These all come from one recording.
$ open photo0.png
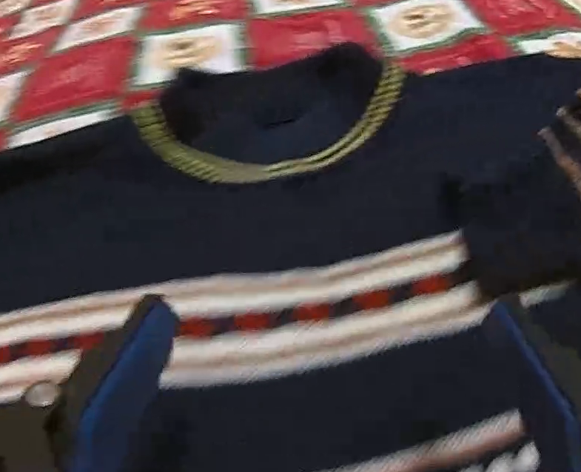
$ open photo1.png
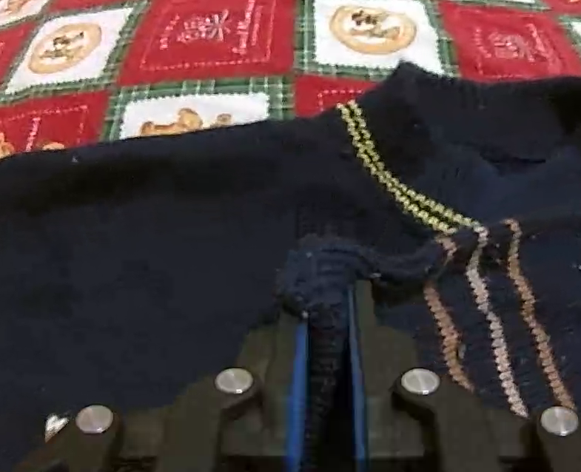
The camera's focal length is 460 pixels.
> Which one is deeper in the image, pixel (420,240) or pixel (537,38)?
pixel (537,38)
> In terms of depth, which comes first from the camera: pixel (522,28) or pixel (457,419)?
pixel (457,419)
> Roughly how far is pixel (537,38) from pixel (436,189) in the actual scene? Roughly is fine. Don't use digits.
seven inches
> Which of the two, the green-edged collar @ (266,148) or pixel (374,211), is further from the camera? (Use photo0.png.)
the green-edged collar @ (266,148)
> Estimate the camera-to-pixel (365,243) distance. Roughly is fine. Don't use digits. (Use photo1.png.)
seven inches
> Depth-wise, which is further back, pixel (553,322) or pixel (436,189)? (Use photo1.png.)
pixel (436,189)
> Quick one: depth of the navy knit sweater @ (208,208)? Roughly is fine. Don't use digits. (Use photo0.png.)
nine inches
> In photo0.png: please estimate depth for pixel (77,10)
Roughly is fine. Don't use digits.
seventeen inches
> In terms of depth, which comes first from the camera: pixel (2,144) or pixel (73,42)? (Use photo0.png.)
pixel (2,144)
